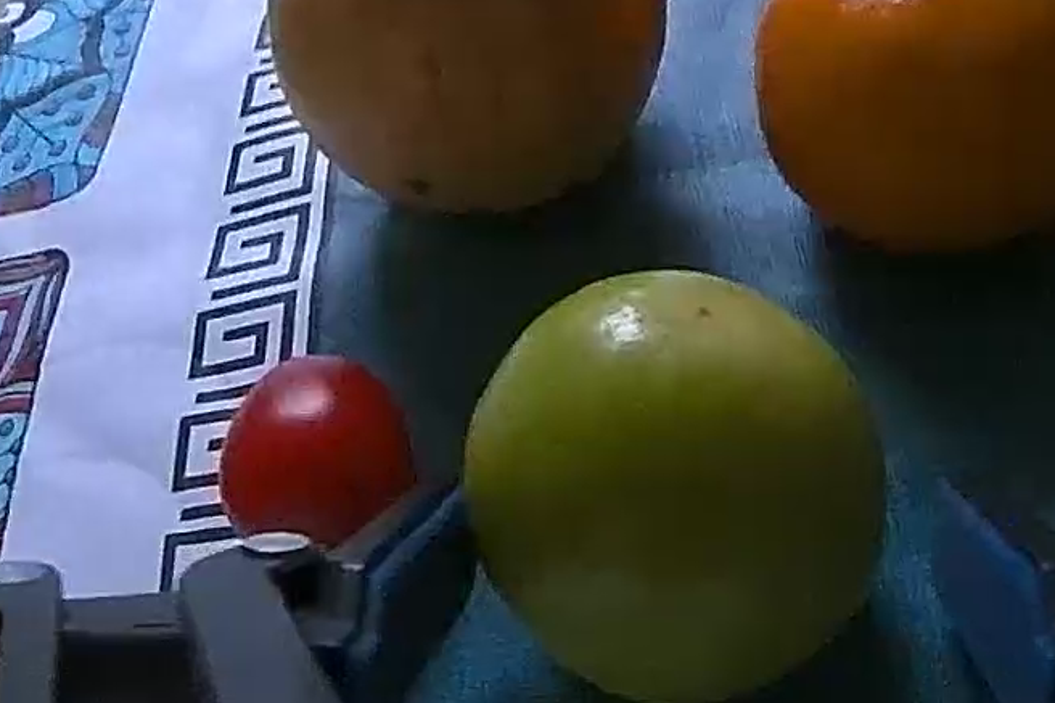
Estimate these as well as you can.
Measure the width of the green apple located at (676, 464) from the image.
about 0.049 m

Guess how far the green apple located at (676, 464) is from the lens.
about 0.131 m

What is the distance between the camera and the wrinkled brown apple located at (462, 7)?
about 0.193 m

